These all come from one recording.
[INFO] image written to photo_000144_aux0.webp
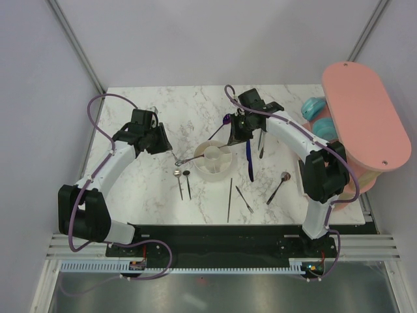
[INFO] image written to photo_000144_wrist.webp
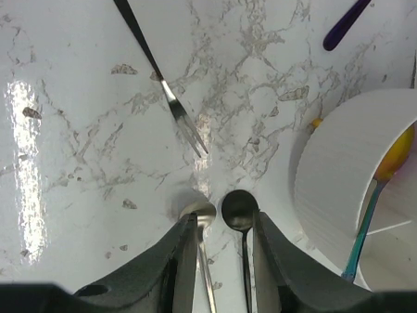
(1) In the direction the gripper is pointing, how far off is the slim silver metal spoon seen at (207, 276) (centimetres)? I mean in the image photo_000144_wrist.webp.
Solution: 4.4 cm forward.
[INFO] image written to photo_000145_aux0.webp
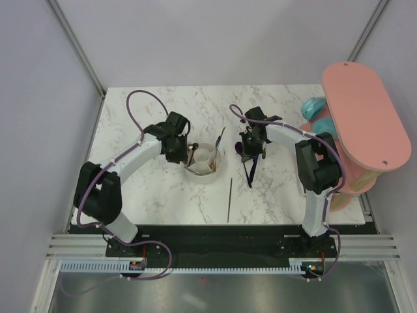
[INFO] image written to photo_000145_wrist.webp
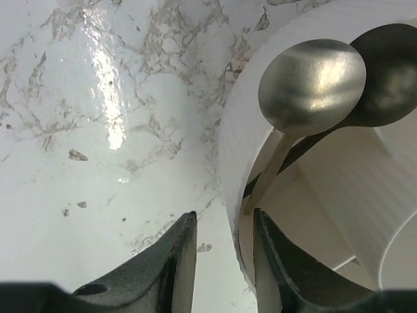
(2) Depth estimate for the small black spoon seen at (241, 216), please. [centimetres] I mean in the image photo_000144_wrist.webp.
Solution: I'd estimate 28.2 cm.
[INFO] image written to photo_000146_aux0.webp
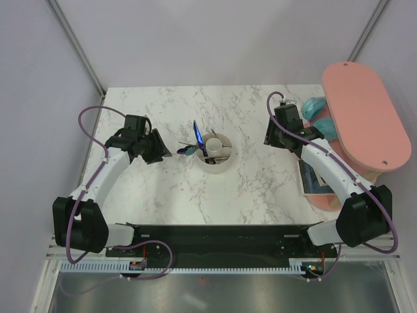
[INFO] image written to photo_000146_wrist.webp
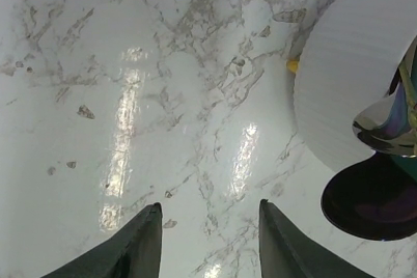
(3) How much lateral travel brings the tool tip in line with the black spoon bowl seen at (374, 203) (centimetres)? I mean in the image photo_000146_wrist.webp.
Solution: 6.3 cm right or so.
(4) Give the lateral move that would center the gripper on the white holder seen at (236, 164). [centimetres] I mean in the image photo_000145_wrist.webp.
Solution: About 0.5 cm right.
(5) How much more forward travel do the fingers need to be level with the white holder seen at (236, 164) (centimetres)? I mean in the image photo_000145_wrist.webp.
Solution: Around 0.7 cm forward.
